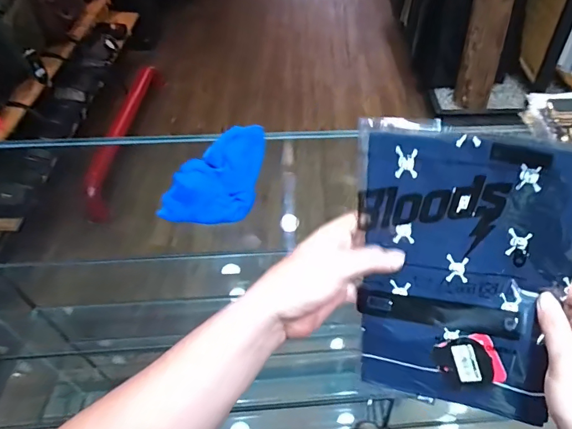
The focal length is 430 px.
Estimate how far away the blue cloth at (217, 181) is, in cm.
67.9
